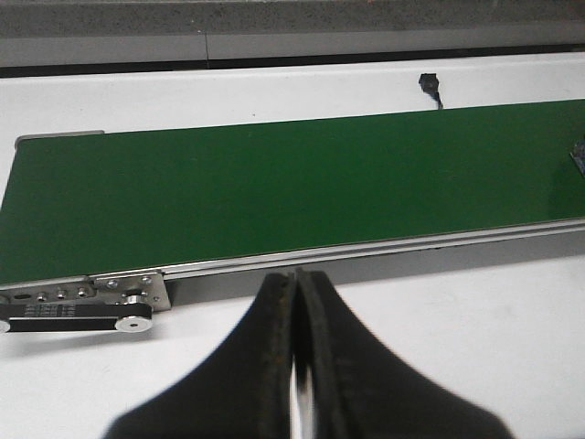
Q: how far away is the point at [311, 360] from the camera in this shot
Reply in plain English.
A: Approximately 8.3 centimetres.
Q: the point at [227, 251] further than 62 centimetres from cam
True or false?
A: false
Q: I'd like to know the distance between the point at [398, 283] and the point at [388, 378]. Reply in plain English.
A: It's about 37.2 centimetres.
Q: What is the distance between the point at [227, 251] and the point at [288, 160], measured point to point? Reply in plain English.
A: It comes to 11.1 centimetres.
